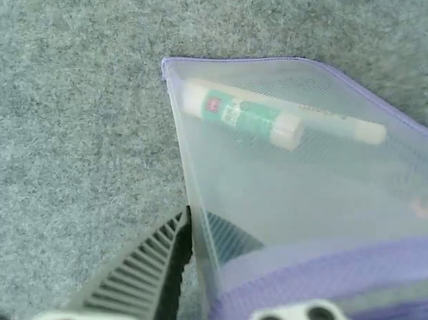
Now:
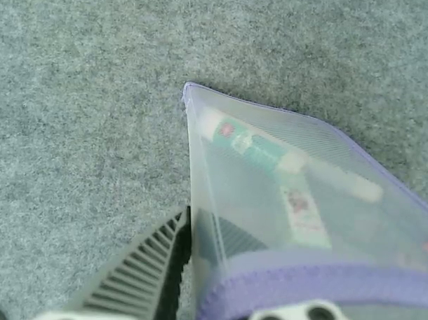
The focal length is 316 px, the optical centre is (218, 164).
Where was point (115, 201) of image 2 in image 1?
[116, 179]
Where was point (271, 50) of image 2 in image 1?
[271, 11]
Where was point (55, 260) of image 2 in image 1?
[59, 243]
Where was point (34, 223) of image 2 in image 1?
[34, 207]
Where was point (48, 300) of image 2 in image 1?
[55, 284]
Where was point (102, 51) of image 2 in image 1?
[92, 23]
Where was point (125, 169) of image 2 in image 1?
[124, 145]
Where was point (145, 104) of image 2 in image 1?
[141, 76]
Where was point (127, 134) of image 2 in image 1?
[124, 109]
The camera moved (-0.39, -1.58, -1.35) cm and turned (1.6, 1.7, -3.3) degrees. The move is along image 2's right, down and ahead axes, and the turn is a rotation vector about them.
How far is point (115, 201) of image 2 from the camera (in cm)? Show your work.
In image 1: (116, 179)
Lens distortion: small
With the camera's turn undone = (116, 179) rotated by (-1.6, -1.7, 3.3) degrees = (104, 182)
Parallax in y = 182 - 201 = -19 px
Pixels from centre = 182 - 164 = 18 px
Depth = (focal length * move down - pixels from centre * move ahead) / parallax = (316 * (-1.58) - 18 * (-1.35)) / (-19) = (-499.28 - (-24.3)) / (-19) = -474.98 / (-19) = 25.0 cm
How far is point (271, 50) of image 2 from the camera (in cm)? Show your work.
In image 1: (271, 11)
Lens distortion: small
With the camera's turn undone = (271, 11) rotated by (-1.6, -1.7, 3.3) degrees = (269, 25)
Parallax in y = 25 - 50 = -25 px
Pixels from centre = 25 - 164 = -139 px
Depth = (focal length * move down - pixels from centre * move ahead) / parallax = (316 * (-1.58) - (-139) * (-1.35)) / (-25) = (-499.28 - 187.65) / (-25) = -686.93 / (-25) = 27.5 cm
